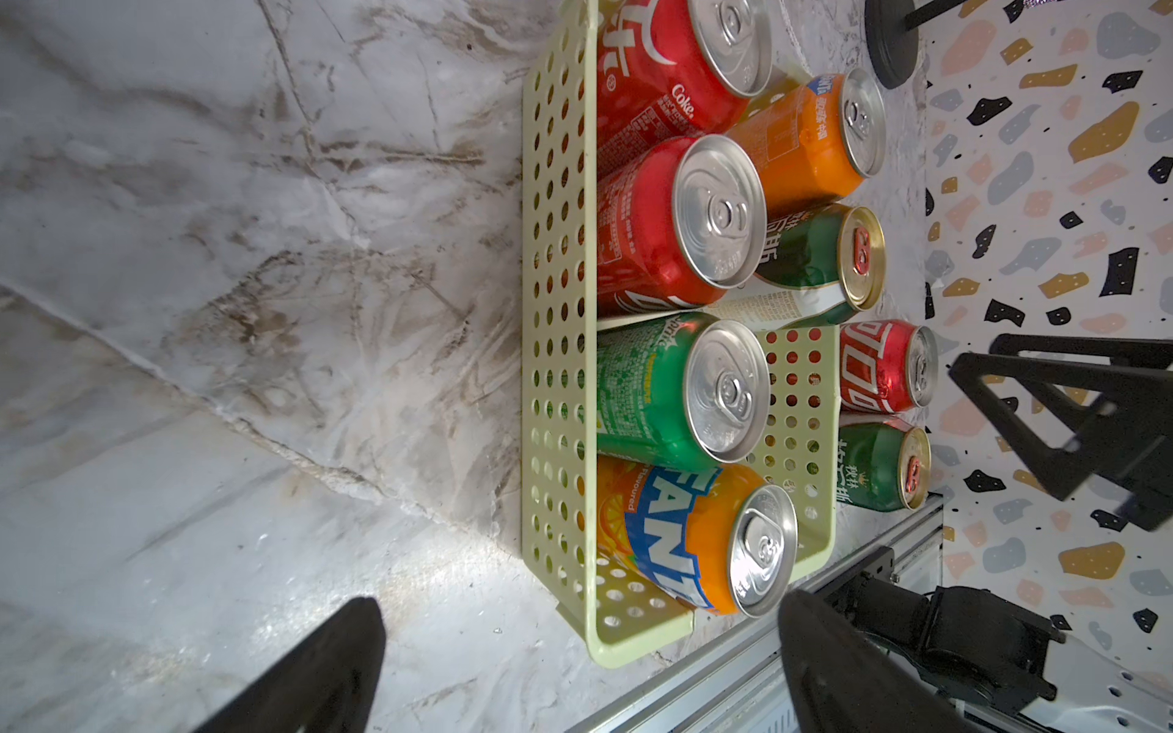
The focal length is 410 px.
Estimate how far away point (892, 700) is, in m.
0.06
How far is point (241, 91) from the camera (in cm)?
17.0
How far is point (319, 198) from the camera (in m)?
0.19
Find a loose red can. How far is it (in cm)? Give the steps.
Location: (886, 366)
Opposite edges: (887, 320), (889, 413)
Size in the image = √((889 - 887)² + (413 - 320)²) = 93 px
Physical size ≈ 6.2 cm
Distance = focal length × physical size / size in the image = 410 × 6.2 / 93 = 27.3 cm
